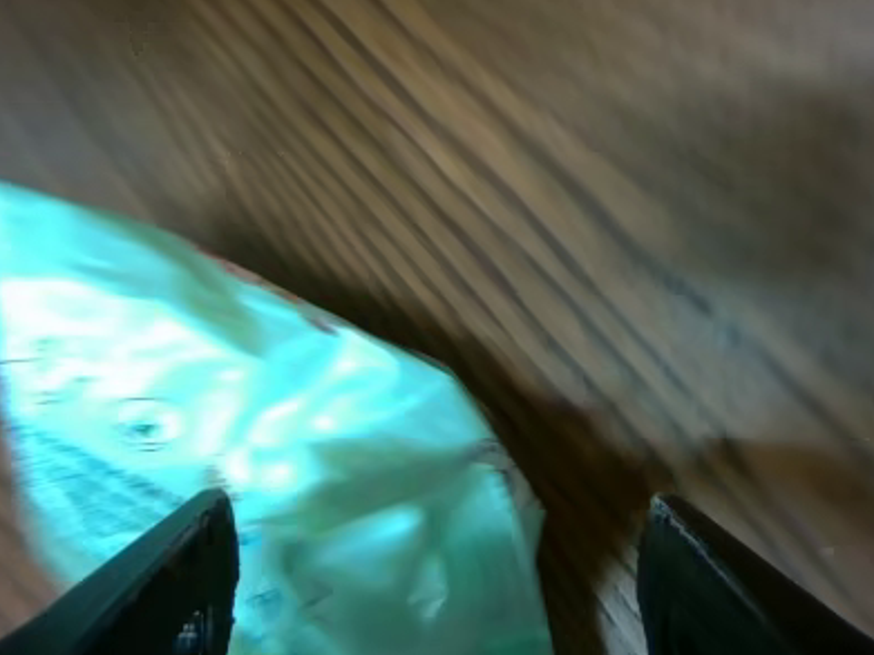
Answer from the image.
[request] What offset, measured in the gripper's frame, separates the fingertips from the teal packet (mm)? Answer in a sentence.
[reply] In the tool frame, the teal packet is offset from the fingertips by 40 mm left, 6 mm up and 25 mm forward.
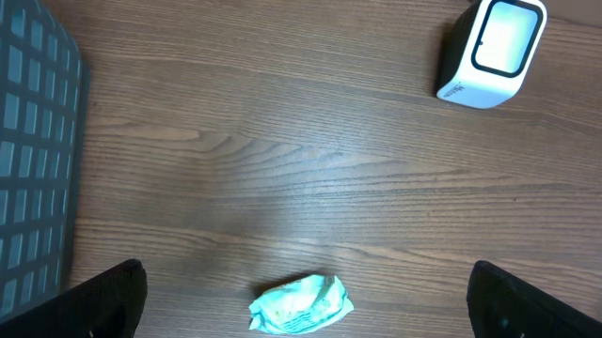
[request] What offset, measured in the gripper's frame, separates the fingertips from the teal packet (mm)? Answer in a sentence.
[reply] In the tool frame, the teal packet is offset from the fingertips by 3 mm left, 221 mm down and 173 mm forward.
